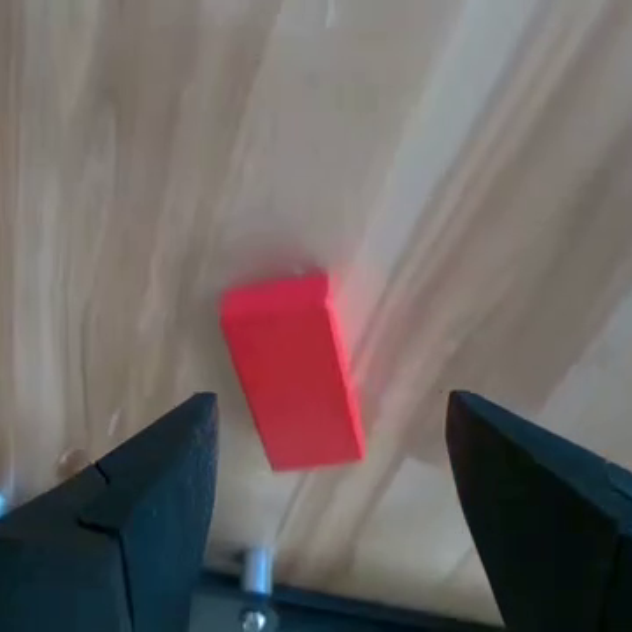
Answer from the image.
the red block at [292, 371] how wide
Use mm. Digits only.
33
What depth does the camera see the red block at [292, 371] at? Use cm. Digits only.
16.3
